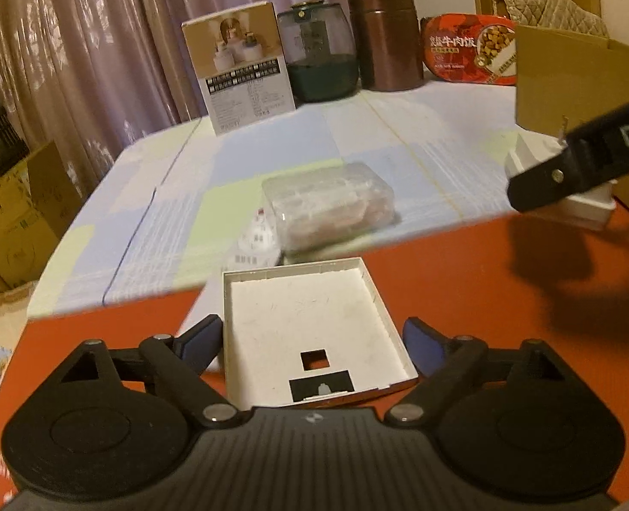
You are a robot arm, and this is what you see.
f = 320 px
**For my depth test, please say which of point 230,52 and point 356,400 is the farther object.**
point 230,52

**Report the point-to-point distance between point 272,339 and point 284,62. Don't use digits.**
four hundred sixteen millimetres

**the depth at point 433,139? Don't use digits.**
three hundred seventeen millimetres

**How far is point 433,139 located from point 163,113? Don't use digits.**
one thousand three hundred nineteen millimetres

**Are the camera and point 94,389 separated by more than 85 millimetres? (Y/N)**
N

**For this image, is point 284,62 less than 300 millimetres away from the camera? (Y/N)**
N

**Let me know the depth of point 163,113. Don't use digits.**
one thousand two hundred twenty-five millimetres

